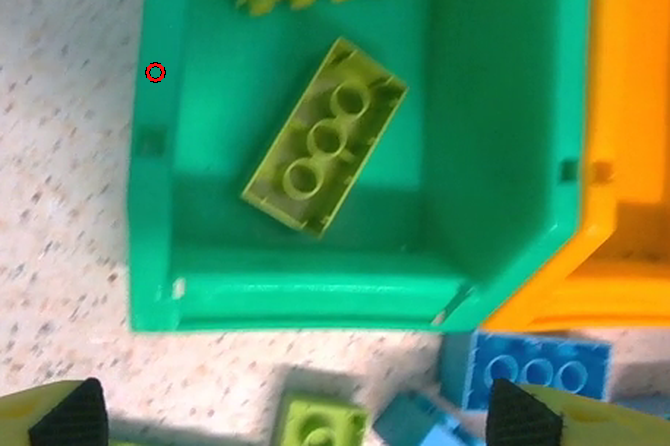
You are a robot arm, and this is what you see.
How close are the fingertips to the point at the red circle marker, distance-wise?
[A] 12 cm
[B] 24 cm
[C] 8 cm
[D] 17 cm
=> [C] 8 cm
